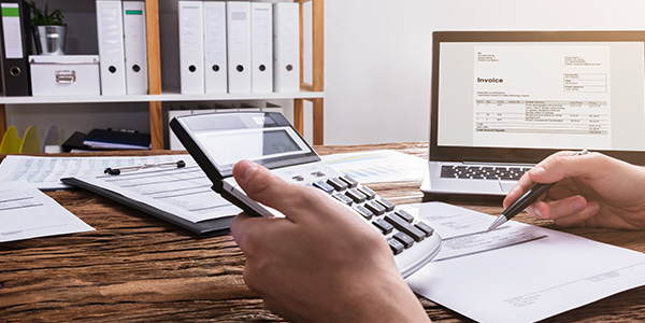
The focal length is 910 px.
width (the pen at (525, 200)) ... 1.1 cm
